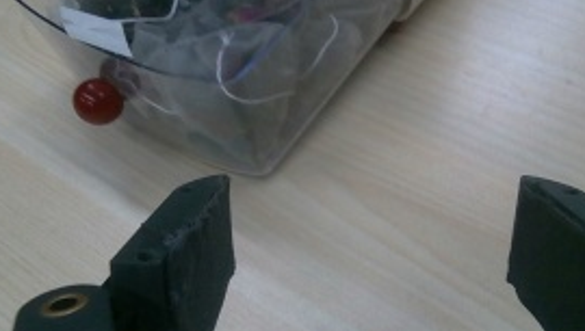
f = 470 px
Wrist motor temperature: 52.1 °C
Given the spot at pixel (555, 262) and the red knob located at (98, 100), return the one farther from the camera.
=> The red knob located at (98, 100).
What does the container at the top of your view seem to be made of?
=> It seems to be made of clear plastic.
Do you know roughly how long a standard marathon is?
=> About 42.2 kilometres
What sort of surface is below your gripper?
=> A light wood-grain surface
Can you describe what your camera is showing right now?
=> Two dark gripper fingers reach in from the lower left and right, with an open gap between them. Beyond them is a see-through container holding a jumble of things, including what looks like a thin white cord. A shiny, round red object is beside the container on the left.
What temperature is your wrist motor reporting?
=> My wrist motor is reporting 52.1 °C.
